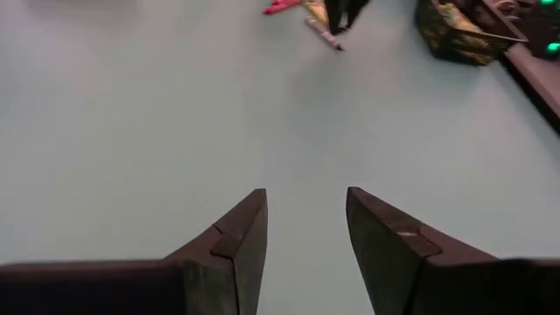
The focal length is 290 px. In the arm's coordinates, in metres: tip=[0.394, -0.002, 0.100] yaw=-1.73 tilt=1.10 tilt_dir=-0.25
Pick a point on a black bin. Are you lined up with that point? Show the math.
Black bin: at (464, 46)
Where the gripper would land if it went straight down: (267, 291)
Gap right in the picture ≈ 0.264 m
Gap up in the picture ≈ 0.326 m
Picture right, in the arm's axes = (cos(yaw), sin(yaw)) = (cos(-1.73), sin(-1.73)) = (-0.159, -0.987)
Picture up, in the arm's axes = (-sin(yaw), cos(yaw)) = (0.987, -0.159)
Move = gap right · picture right + gap up · picture up = 0.264 · (-0.159, -0.987) + 0.326 · (0.987, -0.159) = (0.280, -0.312) m
New position = tip + move = (0.394, -0.002) + (0.280, -0.312) = (0.674, -0.314) m
Length of the move = √(0.280² + (-0.312)²) = 0.419 m
Lined up (within 0.02 m)? 0.419 ≥ 0.02, so no
